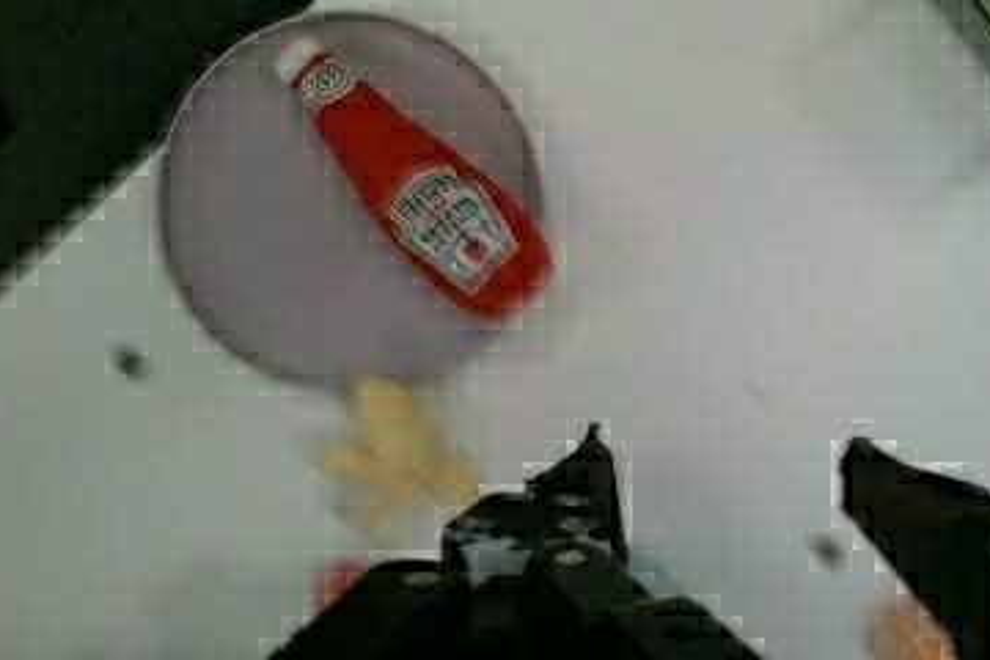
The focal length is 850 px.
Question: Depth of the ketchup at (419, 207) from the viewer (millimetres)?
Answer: around 514 millimetres

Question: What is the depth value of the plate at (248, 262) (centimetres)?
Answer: around 54.4 centimetres

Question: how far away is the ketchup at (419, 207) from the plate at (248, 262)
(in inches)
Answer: around 4.8 inches

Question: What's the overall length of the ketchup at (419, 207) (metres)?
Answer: around 0.224 metres

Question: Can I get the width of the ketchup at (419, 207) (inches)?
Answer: around 2.3 inches

